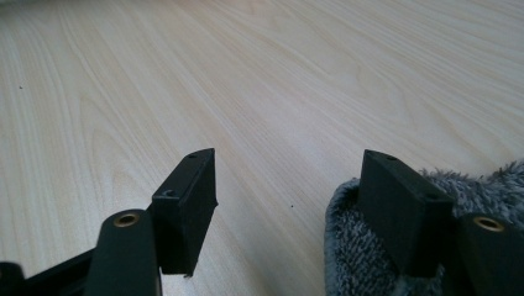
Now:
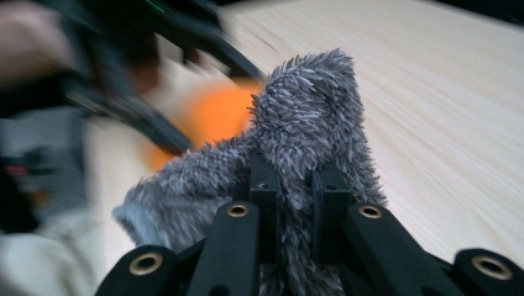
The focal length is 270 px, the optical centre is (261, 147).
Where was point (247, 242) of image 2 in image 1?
on the gripper
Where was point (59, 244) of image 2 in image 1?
out of view
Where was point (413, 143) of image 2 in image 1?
[365, 44]
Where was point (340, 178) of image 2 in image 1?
on the gripper
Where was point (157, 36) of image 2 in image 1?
out of view
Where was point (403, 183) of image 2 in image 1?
[354, 83]
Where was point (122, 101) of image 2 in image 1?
out of view
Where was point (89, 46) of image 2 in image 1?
out of view
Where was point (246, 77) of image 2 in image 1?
out of view
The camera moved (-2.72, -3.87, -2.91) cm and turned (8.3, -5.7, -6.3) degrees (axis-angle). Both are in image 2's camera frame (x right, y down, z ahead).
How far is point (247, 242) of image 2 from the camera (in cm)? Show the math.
In image 1: it moves with the camera, so can't triangulate
Depth by eye ≈ 5.8 cm
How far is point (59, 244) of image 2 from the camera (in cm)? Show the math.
In image 1: out of view, so can't triangulate
Depth by eye ≈ 29.0 cm
